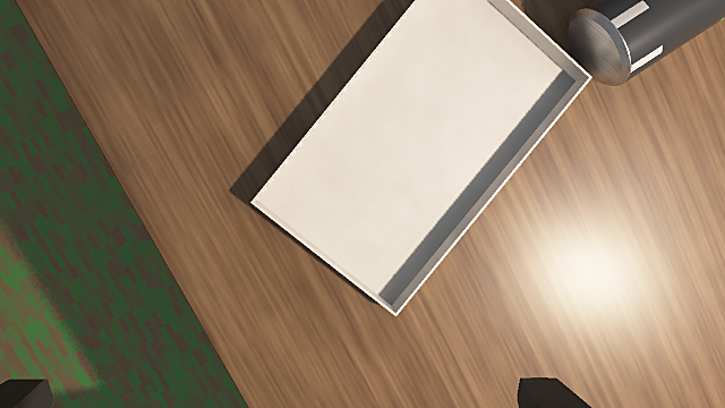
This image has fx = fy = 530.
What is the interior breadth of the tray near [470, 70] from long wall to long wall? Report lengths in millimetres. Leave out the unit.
141
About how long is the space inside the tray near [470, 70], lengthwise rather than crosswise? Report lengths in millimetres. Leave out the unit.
241
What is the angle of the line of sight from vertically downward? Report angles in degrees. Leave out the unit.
8
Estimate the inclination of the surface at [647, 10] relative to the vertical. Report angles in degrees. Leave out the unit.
76
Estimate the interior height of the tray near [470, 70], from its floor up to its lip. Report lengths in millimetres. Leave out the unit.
21
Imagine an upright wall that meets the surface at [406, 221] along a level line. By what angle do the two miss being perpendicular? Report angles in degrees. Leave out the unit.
0
